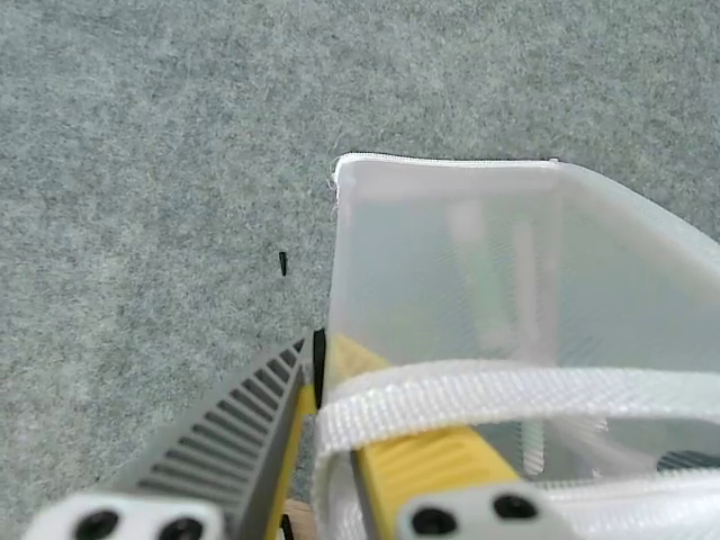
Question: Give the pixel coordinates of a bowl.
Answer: no bowl in view

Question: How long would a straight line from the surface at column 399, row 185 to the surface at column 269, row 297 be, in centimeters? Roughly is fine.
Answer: 9 cm

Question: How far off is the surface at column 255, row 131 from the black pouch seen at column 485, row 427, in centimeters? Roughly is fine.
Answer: black pouch not found

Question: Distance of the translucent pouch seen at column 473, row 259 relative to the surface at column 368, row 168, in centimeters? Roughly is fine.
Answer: 8 cm

